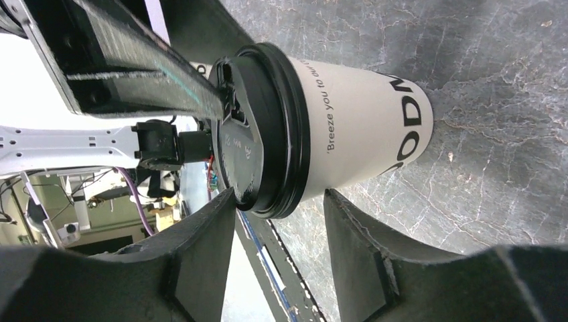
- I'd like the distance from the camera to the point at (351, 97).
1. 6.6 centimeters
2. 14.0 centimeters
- 2
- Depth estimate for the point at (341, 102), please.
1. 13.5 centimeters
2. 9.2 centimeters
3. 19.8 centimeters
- 1
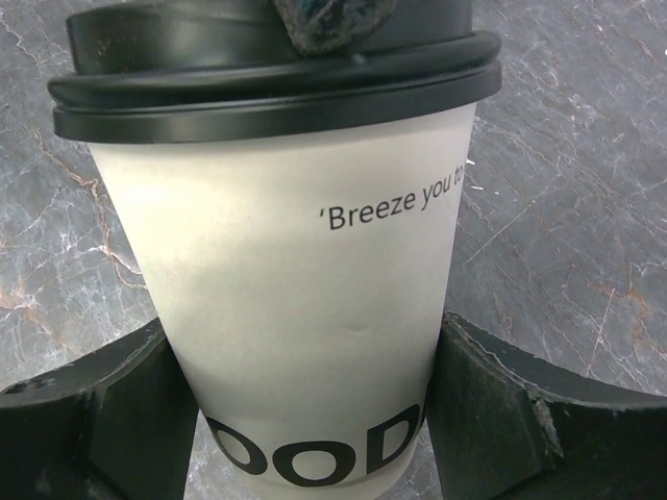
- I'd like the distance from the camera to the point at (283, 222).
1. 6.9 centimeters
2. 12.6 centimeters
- 1
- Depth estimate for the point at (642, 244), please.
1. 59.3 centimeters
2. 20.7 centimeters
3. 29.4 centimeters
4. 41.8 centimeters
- 3
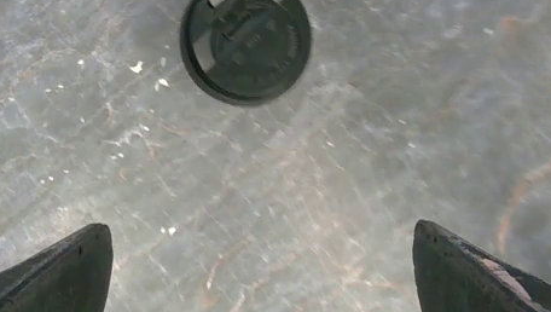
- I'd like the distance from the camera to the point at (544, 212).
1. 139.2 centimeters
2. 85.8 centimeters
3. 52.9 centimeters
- 3
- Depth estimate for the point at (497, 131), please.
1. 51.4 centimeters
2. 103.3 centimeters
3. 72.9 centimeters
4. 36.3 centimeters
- 1
